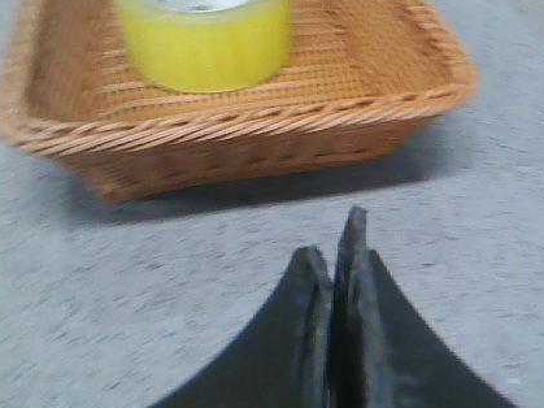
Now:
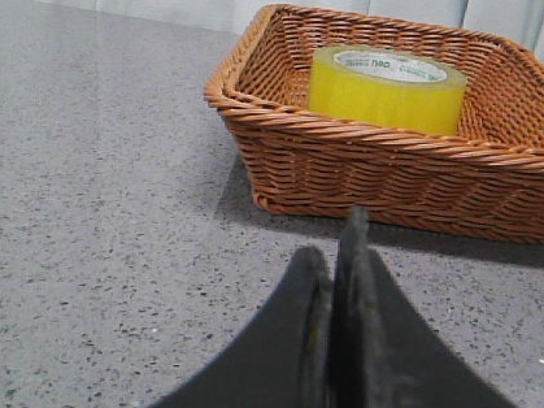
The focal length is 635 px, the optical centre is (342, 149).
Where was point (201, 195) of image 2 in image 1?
[39, 198]
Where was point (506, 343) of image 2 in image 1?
hidden
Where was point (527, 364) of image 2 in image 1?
hidden
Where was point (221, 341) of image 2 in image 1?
[89, 389]
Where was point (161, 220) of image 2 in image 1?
[1, 249]
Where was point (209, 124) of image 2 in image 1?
hidden
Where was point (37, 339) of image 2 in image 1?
out of view
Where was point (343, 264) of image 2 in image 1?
on the gripper
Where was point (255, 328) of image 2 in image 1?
on the gripper
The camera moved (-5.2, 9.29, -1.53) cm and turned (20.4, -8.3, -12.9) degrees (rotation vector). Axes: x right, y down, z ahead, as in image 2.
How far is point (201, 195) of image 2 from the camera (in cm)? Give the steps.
Match in image 1: (39, 198)
Lens distortion: small
Corrected for the turn = (39, 198) rotated by (-20.4, 8.3, 12.9) degrees = (99, 367)
Shift in y = 367 - 195 = 172 px
Pixels from centre = 367 - 149 = 218 px
Depth = (focal length · move down - pixels from centre · move ahead) / shift = (635 · 9.29 - 218 · (-1.53)) / 172 = (5899.15 - (-333.54)) / 172 = 6232.69 / 172 = 36.2 cm
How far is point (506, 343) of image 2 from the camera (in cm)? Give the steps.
Match in image 1: hidden, so can't triangulate
Depth by eye ≈ 27.8 cm
